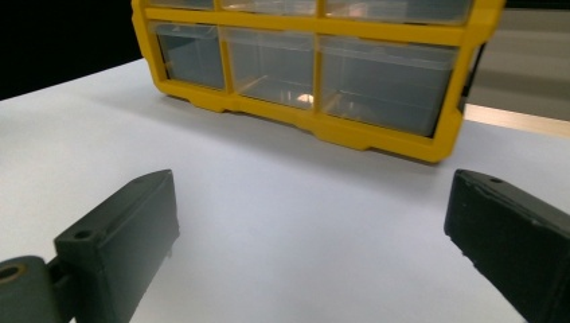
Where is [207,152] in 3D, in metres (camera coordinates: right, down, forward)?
(-0.081, -0.009, 0.309)

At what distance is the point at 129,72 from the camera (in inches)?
21.39

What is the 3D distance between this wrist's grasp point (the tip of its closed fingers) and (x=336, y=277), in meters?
0.103

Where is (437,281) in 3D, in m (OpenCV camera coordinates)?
(0.096, 0.075, 0.181)

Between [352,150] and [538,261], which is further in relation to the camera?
[352,150]

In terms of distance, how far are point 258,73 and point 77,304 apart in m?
0.308

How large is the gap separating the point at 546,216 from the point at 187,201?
232 mm

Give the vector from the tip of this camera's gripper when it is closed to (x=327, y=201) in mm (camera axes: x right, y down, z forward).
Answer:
(27, 27, 131)

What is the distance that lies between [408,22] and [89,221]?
254 millimetres

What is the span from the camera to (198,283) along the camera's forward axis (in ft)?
0.610

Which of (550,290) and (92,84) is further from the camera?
(92,84)

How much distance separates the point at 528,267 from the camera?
0.067 meters

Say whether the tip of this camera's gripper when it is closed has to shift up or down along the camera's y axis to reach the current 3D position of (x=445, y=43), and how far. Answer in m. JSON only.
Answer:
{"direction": "up", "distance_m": 0.095}

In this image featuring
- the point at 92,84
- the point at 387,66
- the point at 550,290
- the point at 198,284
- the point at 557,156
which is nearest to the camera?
the point at 550,290

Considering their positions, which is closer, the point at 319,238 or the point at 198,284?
the point at 198,284

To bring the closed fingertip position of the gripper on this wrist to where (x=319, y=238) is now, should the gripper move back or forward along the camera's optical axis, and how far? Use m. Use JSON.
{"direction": "forward", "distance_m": 0.099}

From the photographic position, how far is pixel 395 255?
198 mm

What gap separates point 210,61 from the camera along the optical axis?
36.8 centimetres

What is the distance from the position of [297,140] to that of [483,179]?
244 mm

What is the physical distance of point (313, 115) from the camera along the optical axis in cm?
31.6

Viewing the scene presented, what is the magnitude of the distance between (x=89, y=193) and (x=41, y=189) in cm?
5.0

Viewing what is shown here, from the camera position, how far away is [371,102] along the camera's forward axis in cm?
28.5

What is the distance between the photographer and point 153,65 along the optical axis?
1.335 ft

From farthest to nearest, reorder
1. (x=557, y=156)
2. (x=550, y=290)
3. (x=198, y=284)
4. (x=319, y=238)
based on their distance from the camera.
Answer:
(x=557, y=156), (x=319, y=238), (x=198, y=284), (x=550, y=290)

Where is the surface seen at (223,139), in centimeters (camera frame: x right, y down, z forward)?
(-6.8, -2.5, 33.0)

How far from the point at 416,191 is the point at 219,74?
0.267m

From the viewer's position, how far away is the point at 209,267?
0.641 ft
